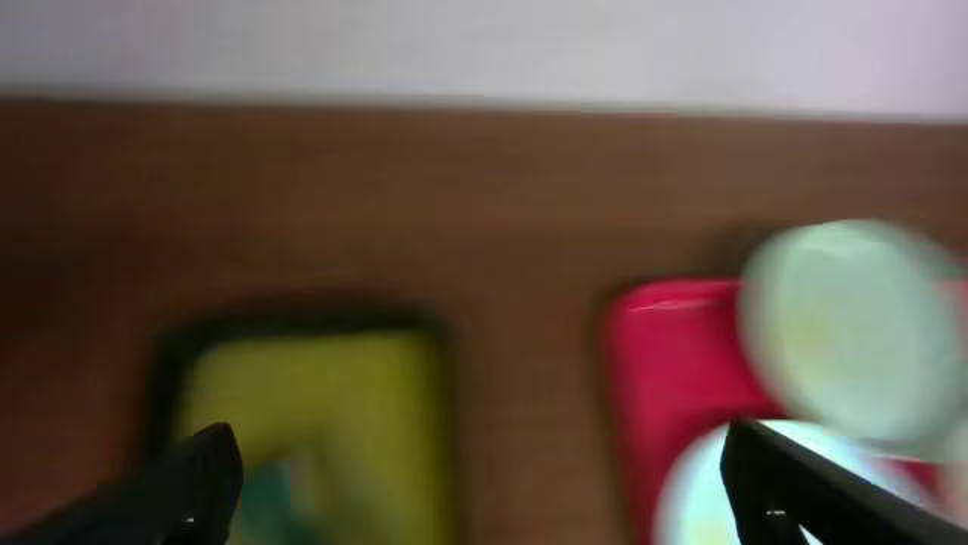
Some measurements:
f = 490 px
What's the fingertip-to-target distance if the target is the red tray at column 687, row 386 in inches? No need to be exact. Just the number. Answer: 13
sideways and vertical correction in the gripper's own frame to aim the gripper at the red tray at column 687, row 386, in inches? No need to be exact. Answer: right 6; down 7
